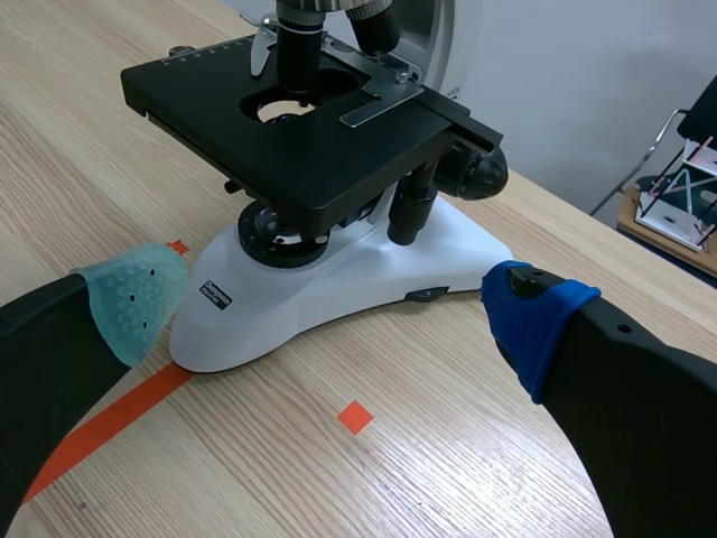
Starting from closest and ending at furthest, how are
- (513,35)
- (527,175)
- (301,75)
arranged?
(301,75)
(513,35)
(527,175)

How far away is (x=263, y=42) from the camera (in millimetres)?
264

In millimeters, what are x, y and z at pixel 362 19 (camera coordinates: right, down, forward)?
(-2, -139, 244)

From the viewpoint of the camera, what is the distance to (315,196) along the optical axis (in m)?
0.188

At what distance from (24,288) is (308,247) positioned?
230 mm

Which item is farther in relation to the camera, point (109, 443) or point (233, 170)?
point (109, 443)

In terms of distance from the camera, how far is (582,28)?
111.8cm

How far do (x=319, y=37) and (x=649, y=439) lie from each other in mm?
228

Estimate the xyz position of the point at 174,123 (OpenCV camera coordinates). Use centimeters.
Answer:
(-9.3, -6.9, 21.0)

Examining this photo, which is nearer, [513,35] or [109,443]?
[109,443]

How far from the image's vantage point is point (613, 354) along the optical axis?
0.258 ft

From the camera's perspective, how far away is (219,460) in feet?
0.930

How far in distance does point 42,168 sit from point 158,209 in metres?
0.126

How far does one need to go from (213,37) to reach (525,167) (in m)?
1.059

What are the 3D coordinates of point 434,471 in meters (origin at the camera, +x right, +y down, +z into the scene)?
(0.048, 0.143, 0.305)

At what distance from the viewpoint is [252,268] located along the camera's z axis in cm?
30.1

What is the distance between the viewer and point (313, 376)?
1.098 ft

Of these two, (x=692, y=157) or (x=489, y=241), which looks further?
(x=692, y=157)

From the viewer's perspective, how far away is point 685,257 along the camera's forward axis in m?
1.039

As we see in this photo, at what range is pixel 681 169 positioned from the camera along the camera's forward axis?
96.7 cm

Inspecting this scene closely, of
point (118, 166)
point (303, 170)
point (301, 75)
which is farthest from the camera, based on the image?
point (118, 166)

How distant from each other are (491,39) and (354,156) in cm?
119.2

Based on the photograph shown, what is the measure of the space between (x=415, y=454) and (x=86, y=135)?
461 mm
